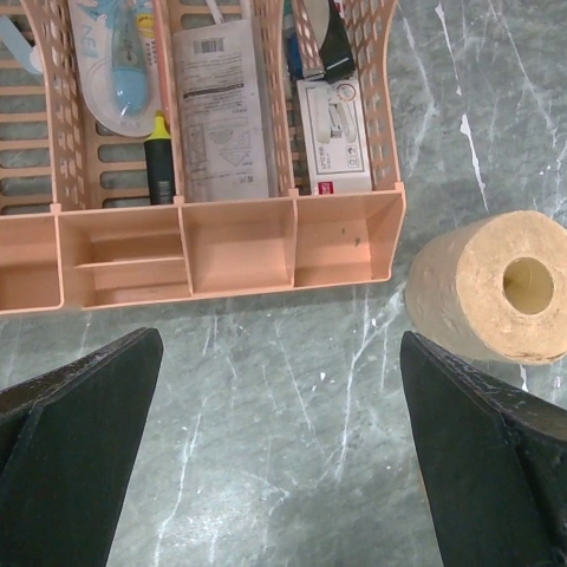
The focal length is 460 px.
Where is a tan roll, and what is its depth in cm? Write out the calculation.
Pixel: (501, 288)
Opposite edges: (500, 215), (500, 360)
Span in pixels = 360 - 215 = 145 px
Actual span ≈ 10.4 cm
Distance from the camera = focal length · actual span / span in pixels = 460 · 10.4 / 145 = 33.0 cm
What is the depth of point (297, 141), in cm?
39.2
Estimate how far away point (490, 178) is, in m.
0.453
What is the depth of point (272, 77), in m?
0.369
